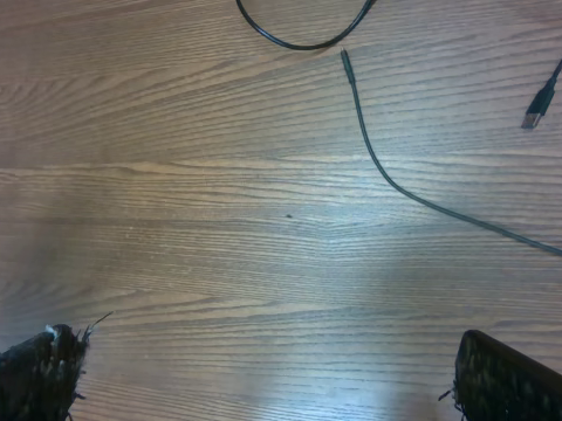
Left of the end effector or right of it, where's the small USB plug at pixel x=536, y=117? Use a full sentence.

To center on the small USB plug at pixel x=536, y=117, the arm must translate right.

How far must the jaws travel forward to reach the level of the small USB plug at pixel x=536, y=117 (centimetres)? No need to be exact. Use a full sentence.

Along the gripper's pointing direction, the small USB plug at pixel x=536, y=117 lies ahead of the fingertips by 30 cm.

